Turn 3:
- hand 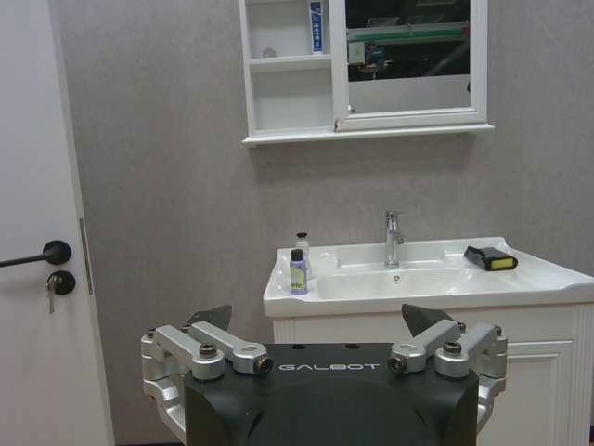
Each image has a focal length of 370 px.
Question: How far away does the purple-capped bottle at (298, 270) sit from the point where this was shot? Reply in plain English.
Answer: About 97.0 cm.

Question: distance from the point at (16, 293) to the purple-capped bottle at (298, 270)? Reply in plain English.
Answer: Close to 62.8 cm.

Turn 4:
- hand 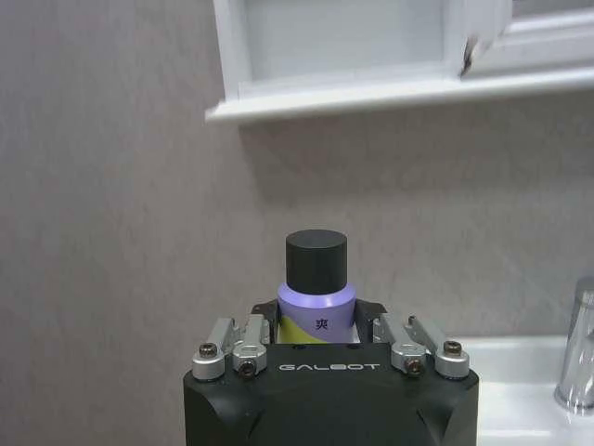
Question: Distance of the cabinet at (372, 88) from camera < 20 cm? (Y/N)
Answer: N

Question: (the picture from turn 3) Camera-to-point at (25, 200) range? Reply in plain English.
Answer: Estimated at 73.2 cm.

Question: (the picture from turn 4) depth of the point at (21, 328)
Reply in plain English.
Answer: It's about 67.7 cm away.

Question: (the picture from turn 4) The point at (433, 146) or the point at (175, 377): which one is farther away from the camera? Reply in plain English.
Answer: The point at (175, 377) sits farther back.

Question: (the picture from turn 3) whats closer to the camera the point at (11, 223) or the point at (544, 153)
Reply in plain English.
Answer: The point at (11, 223) is closer.

